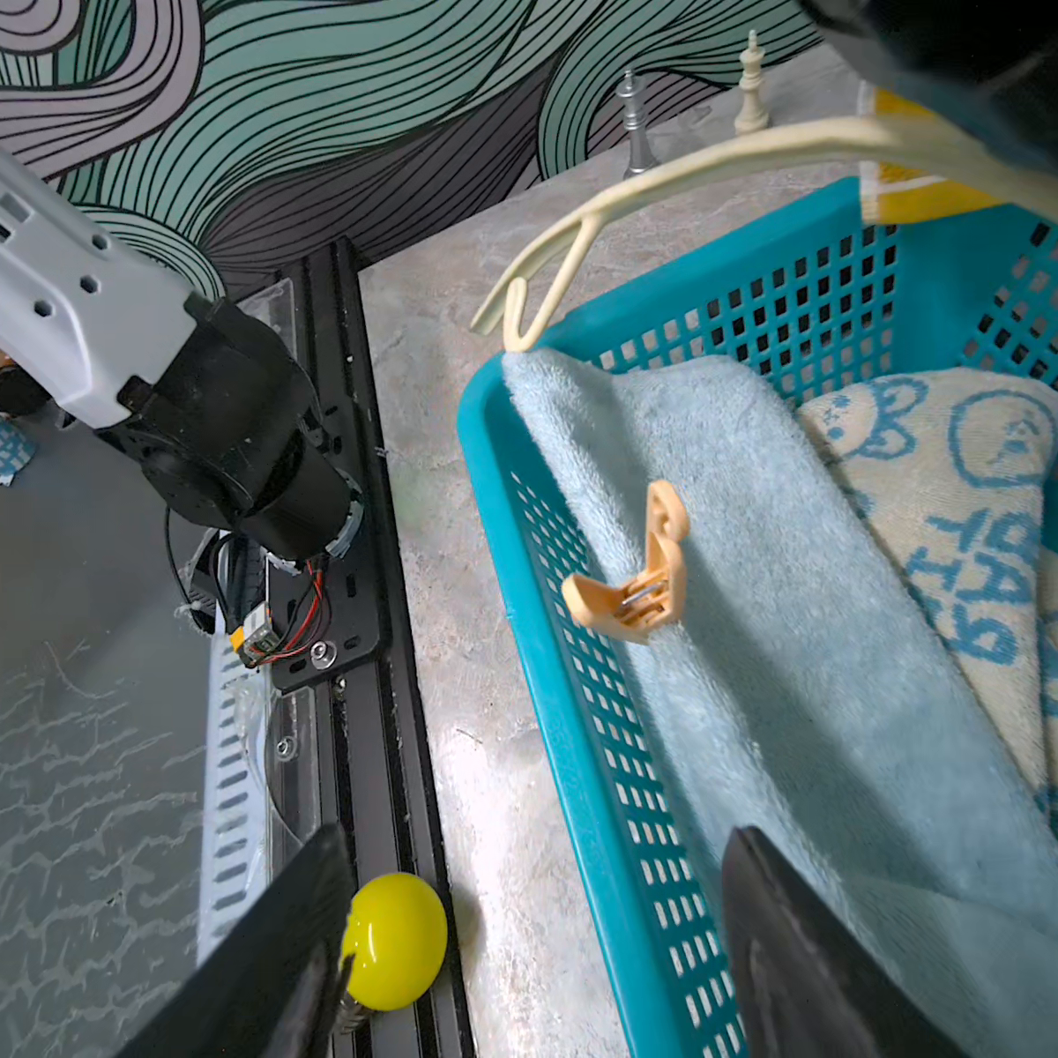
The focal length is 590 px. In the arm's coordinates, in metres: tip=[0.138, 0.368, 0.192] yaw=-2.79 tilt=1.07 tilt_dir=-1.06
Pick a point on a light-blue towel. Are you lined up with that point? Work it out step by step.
Light-blue towel: at (809, 640)
Spot straight below the gripper: (608, 898)
Error right in the image: about 0.071 m
Error up in the image: about 0.075 m
Image right, in the arm's axes = (cos(yaw), sin(yaw)) = (cos(-2.79), sin(-2.79)) = (-0.939, -0.344)
Image up, in the arm's axes = (-sin(yaw), cos(yaw)) = (0.344, -0.939)
Move = error right * image right + error up * image up = 0.071 * (-0.939, -0.344) + 0.075 * (0.344, -0.939) = (-0.041, -0.095) m
New position = tip + move = (0.138, 0.368) + (-0.041, -0.095) = (0.097, 0.273) m
Length of the move = sqrt((-0.041)^2 + (-0.095)^2) = 0.103 m
Lined up (within 0.02 m)? 0.103 >= 0.02, so no
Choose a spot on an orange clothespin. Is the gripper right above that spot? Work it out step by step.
Orange clothespin: at (671, 583)
Spot straight below the gripper: (608, 898)
Error right in the image: about 0.027 m
Error up in the image: about 0.067 m
Image right, in the arm's axes = (cos(yaw), sin(yaw)) = (cos(-2.79), sin(-2.79)) = (-0.939, -0.344)
Image up, in the arm's axes = (-sin(yaw), cos(yaw)) = (0.344, -0.939)
Move = error right * image right + error up * image up = 0.027 * (-0.939, -0.344) + 0.067 * (0.344, -0.939) = (-0.002, -0.072) m
New position = tip + move = (0.138, 0.368) + (-0.002, -0.072) = (0.136, 0.296) m
Length of the move = sqrt((-0.002)^2 + (-0.072)^2) = 0.072 m
Lined up (within 0.02 m)? 0.072 >= 0.02, so no
